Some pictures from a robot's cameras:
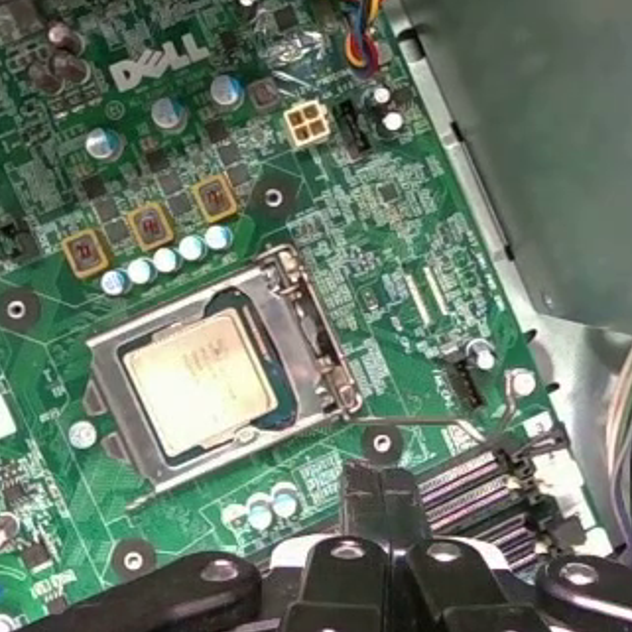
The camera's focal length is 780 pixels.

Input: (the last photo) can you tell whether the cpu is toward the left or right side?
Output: Left.
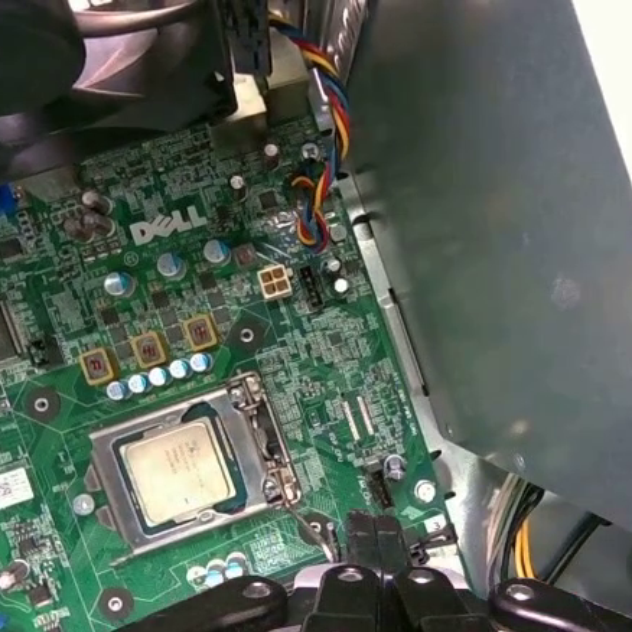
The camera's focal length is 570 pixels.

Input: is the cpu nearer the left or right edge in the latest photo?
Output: Left.
